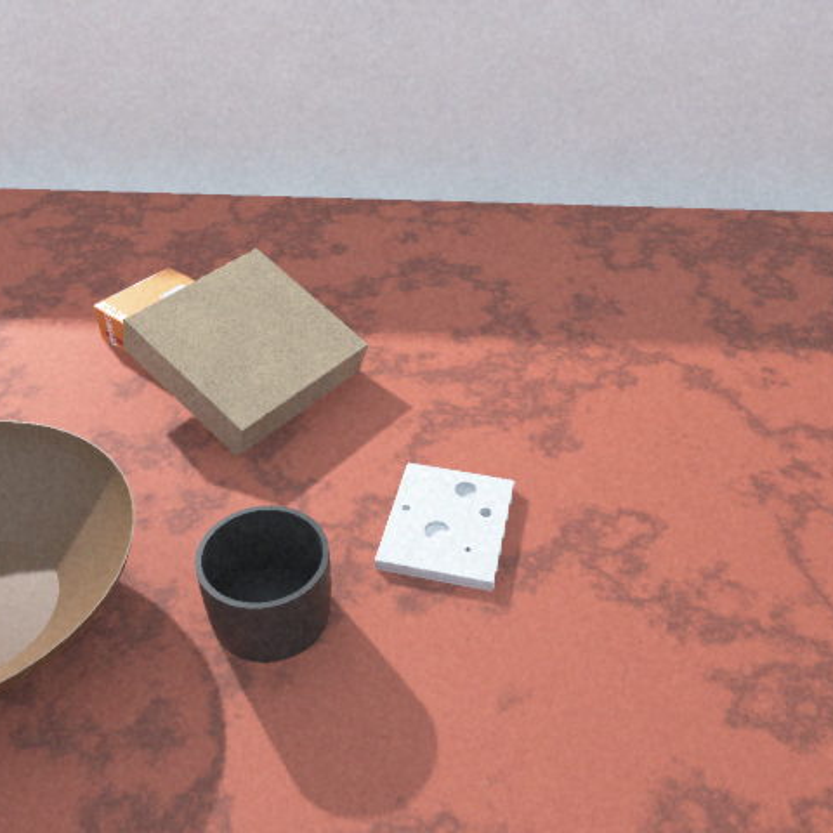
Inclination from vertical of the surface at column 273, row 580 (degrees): 90
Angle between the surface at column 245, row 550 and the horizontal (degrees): 87
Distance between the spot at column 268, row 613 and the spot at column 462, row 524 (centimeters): 16
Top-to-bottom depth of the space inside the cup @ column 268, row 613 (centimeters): 5
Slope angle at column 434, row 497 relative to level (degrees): 0
